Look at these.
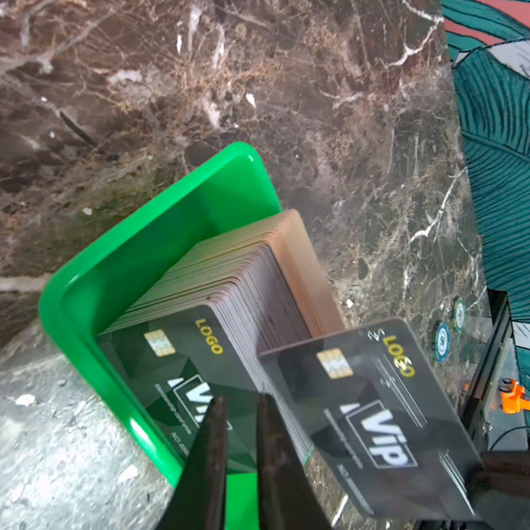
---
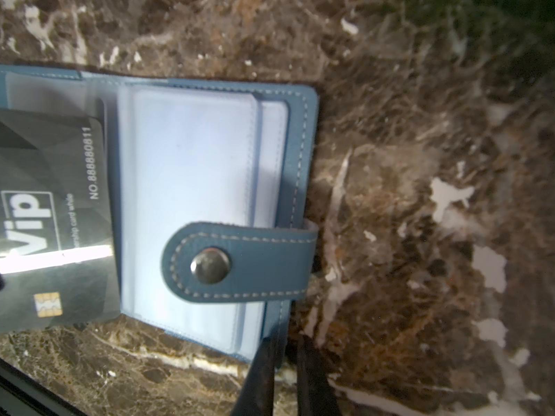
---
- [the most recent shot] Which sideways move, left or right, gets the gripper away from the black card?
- Right.
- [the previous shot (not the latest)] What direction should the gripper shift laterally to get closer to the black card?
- Right.
